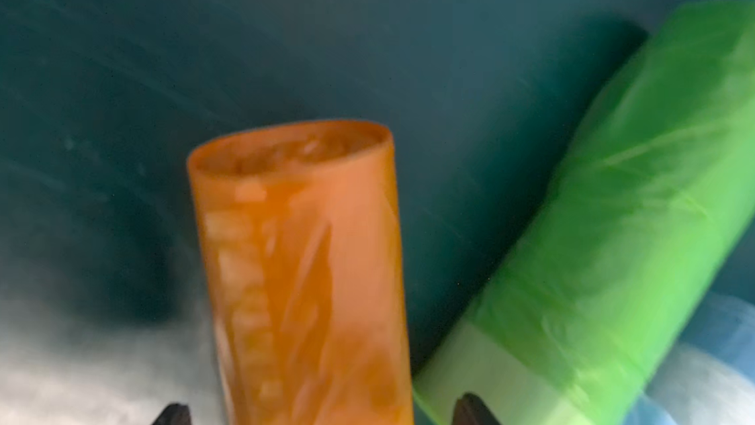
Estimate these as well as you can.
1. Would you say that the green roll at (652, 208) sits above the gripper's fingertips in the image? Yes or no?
Yes.
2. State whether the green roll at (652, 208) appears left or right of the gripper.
right
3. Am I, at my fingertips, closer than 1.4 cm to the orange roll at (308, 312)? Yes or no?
No.
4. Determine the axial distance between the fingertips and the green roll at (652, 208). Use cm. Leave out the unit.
3
